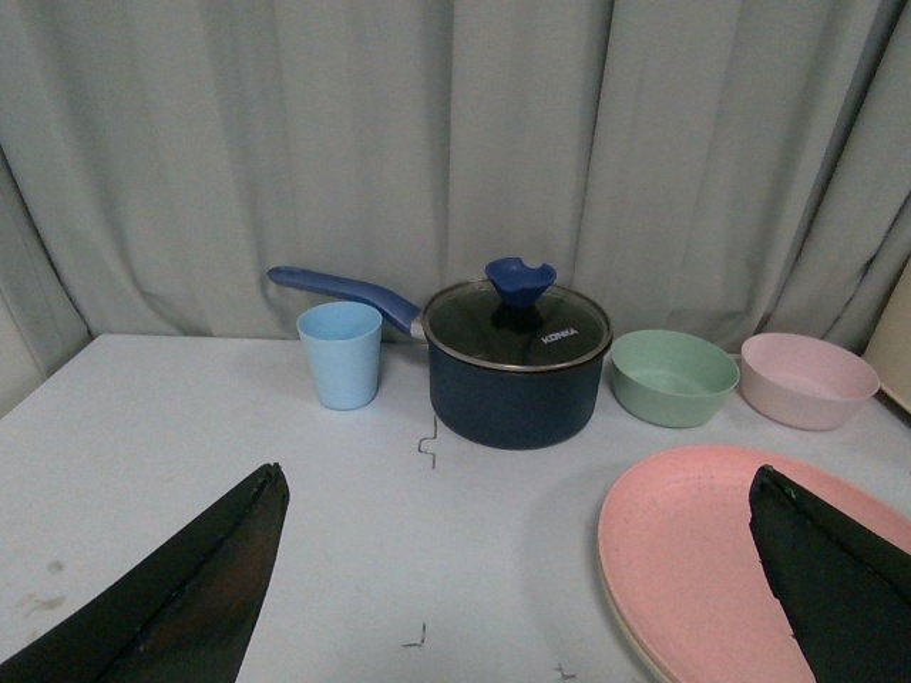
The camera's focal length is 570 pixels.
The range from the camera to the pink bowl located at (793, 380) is 0.60 meters.
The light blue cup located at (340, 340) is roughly 0.07 meters across.
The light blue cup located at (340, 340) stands 0.09 meters high.
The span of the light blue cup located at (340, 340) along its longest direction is 0.10 meters.
